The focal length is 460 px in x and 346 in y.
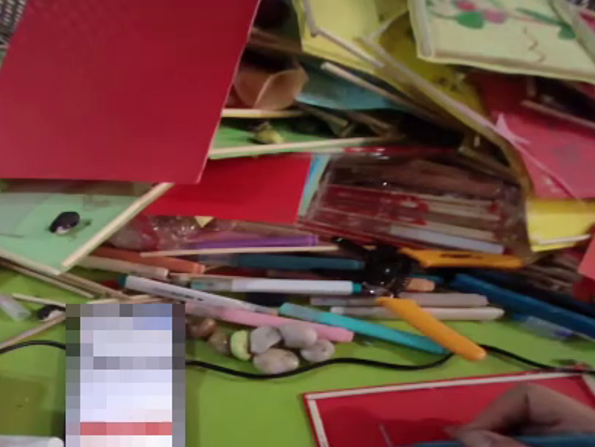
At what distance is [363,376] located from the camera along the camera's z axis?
30.4 centimetres

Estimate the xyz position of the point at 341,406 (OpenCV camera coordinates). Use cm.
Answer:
(3.2, 15.3, 28.1)

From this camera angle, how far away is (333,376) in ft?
0.983

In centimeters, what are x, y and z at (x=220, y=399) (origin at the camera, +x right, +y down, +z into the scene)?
(-4.6, 14.7, 27.2)

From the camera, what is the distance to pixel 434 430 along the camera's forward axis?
28.1 centimetres

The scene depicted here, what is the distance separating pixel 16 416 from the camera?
0.235 metres

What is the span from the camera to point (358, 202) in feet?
1.318

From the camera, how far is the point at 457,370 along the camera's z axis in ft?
1.057

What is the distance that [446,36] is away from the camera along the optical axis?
15.06 inches

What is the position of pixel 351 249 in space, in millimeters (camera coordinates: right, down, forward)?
(40, 27, 372)

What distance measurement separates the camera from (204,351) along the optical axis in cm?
29.8

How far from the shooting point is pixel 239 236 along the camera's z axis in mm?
376
